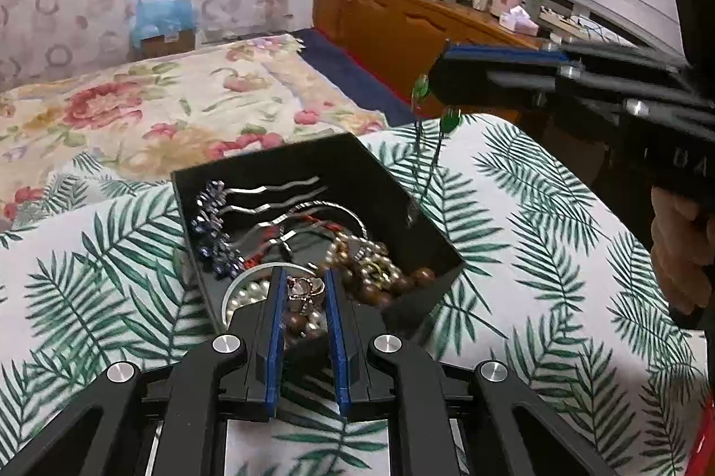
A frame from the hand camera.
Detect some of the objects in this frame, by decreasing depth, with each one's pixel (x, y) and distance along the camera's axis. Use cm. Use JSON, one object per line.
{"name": "tissue box", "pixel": [517, 21], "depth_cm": 106.4}
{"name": "black box", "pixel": [354, 179], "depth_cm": 24.6}

